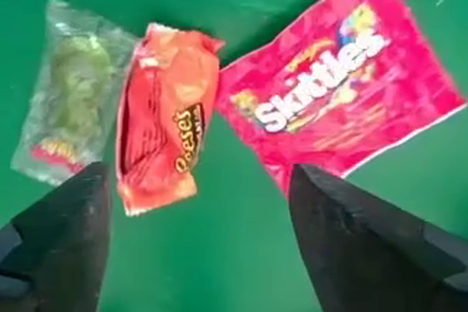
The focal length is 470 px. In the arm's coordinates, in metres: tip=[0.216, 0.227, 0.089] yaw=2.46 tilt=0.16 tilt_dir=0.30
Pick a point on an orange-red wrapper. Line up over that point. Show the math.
Orange-red wrapper: pixel (169, 91)
Where the gripper would land: (216, 53)
Gap right in the image ≈ -0.018 m
Gap up in the image ≈ -0.012 m
Image right, in the arm's axes = (cos(yaw), sin(yaw)) = (cos(2.46), sin(2.46)) = (-0.777, 0.630)
Image up, in the arm's axes = (-sin(yaw), cos(yaw)) = (-0.630, -0.777)
Move = gap right * image right + gap up * image up = -0.018 * (-0.777, 0.630) + (-0.012) * (-0.630, -0.777) = (0.022, -0.002) m
Target = tip + move = (0.216, 0.227) + (0.022, -0.002) = (0.238, 0.225) m
Length of the move = sqrt(0.022^2 + (-0.002)^2) = 0.022 m
Lined up already (within 0.02 m)? 0.022 >= 0.02, so no
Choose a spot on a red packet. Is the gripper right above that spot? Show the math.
Red packet: pixel (330, 95)
Where the gripper would land: (216, 53)
Gap right in the image ≈ 0.047 m
Gap up in the image ≈ -0.016 m
Image right, in the arm's axes = (cos(yaw), sin(yaw)) = (cos(2.46), sin(2.46)) = (-0.777, 0.630)
Image up, in the arm's axes = (-sin(yaw), cos(yaw)) = (-0.630, -0.777)
Move = gap right * image right + gap up * image up = 0.047 * (-0.777, 0.630) + (-0.016) * (-0.630, -0.777) = (-0.026, 0.042) m
Target = tip + move = (0.216, 0.227) + (-0.026, 0.042) = (0.190, 0.269) m
Length of the move = sqrt((-0.026)^2 + 0.042^2) = 0.049 m
Lined up (within 0.02 m)? 0.049 >= 0.02, so no
